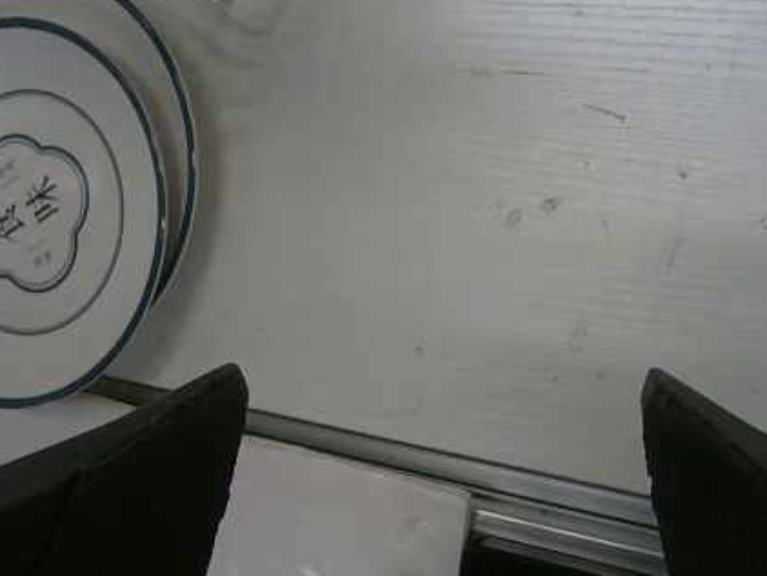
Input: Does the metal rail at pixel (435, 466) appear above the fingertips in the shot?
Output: no
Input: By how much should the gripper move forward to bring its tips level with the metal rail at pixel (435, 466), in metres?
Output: 0.056 metres
